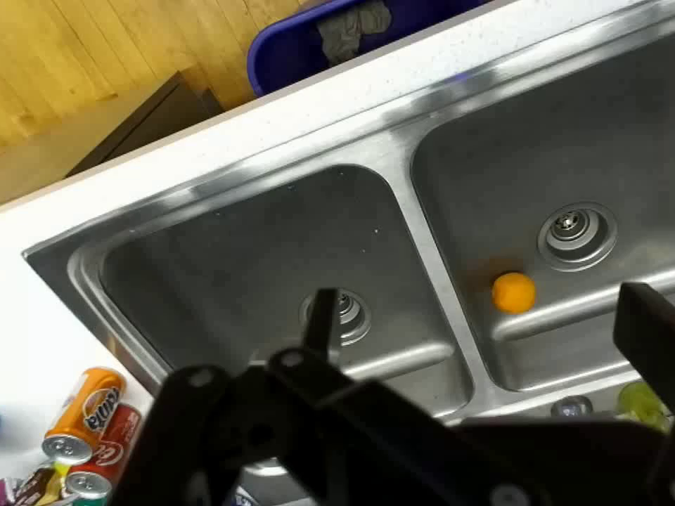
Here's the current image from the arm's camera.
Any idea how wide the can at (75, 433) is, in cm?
Roughly 5.5 centimetres
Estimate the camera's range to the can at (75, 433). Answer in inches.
Roughly 22.7 inches
